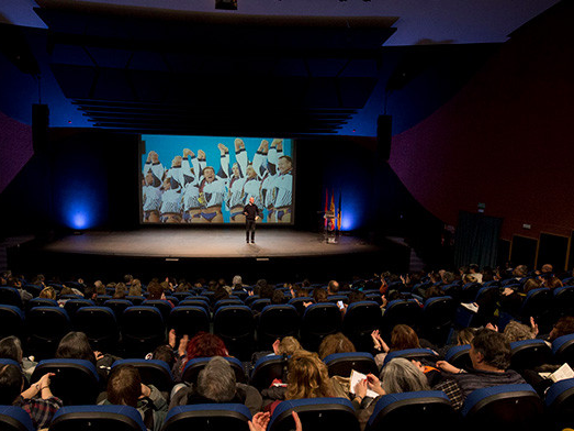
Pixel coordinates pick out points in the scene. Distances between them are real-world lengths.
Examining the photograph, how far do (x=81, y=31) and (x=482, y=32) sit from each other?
32.2 ft

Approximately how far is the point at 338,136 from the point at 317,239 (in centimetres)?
497

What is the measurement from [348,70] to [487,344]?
9.86 m

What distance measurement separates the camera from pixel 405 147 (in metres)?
16.3

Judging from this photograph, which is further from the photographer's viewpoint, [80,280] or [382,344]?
[80,280]

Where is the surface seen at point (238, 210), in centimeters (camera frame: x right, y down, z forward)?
(-212, -21, 1641)

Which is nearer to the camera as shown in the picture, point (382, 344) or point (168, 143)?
point (382, 344)

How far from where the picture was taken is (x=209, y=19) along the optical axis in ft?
27.6

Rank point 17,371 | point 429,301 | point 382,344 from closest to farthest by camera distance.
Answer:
point 17,371, point 382,344, point 429,301

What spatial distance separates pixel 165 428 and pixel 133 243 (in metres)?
11.5

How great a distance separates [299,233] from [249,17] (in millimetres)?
9254

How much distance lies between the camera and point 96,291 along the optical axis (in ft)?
21.9

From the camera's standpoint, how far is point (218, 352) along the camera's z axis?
10.7 ft

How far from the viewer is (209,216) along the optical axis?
16204mm

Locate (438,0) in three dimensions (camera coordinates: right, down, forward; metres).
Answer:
(2.88, -4.14, 7.82)

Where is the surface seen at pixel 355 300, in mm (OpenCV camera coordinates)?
(904, 1161, 5381)

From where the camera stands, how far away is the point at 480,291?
668 cm

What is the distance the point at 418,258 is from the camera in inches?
618

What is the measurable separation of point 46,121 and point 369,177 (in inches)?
506

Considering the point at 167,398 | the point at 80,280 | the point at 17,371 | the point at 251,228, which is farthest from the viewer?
the point at 251,228

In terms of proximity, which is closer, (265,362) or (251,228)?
(265,362)

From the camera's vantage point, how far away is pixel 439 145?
1406 centimetres

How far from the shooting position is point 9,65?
9704 mm
